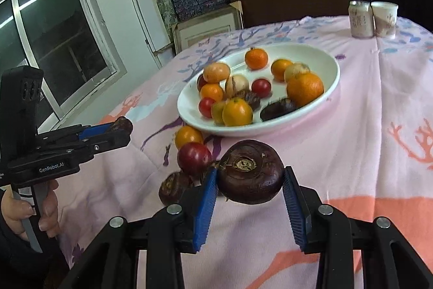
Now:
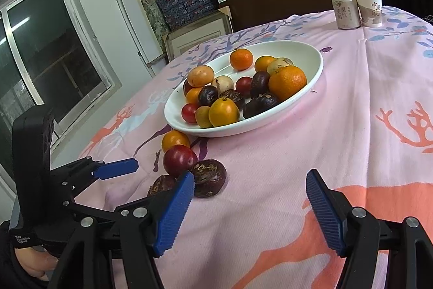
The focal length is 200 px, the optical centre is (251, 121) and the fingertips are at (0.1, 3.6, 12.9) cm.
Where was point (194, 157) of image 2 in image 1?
[209, 155]
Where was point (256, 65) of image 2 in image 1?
[272, 68]
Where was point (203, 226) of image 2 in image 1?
[219, 224]
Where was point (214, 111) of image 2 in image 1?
[227, 109]
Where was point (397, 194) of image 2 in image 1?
[403, 206]
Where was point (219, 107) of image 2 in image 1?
[233, 107]
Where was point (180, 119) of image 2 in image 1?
[194, 115]
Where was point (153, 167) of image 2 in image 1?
[162, 161]
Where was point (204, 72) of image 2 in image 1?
[220, 69]
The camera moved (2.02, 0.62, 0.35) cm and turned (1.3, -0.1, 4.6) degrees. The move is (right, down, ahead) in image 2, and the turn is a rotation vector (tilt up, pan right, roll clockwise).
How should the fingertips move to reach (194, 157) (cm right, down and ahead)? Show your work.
In image 1: (209, 155)
Lens distortion: too large to triangulate
Estimated depth ≈ 20.8 cm
Right of the camera ≈ -6.2 cm
Down from the camera ≈ 3.9 cm
Offset = (right, down, depth) - fingertips = (-6.2, 3.9, 20.8) - (0.1, 3.6, 12.9) = (-6.3, 0.3, 7.9) cm
Between the fingers? no
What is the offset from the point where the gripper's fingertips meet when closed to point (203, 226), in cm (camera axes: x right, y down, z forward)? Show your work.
In image 1: (219, 224)
Lens distortion: too large to triangulate
Estimated depth ≈ 15.4 cm
Right of the camera ≈ -4.2 cm
Down from the camera ≈ 9.1 cm
Offset = (right, down, depth) - fingertips = (-4.2, 9.1, 15.4) - (0.1, 3.6, 12.9) = (-4.3, 5.5, 2.5) cm
Between the fingers? no
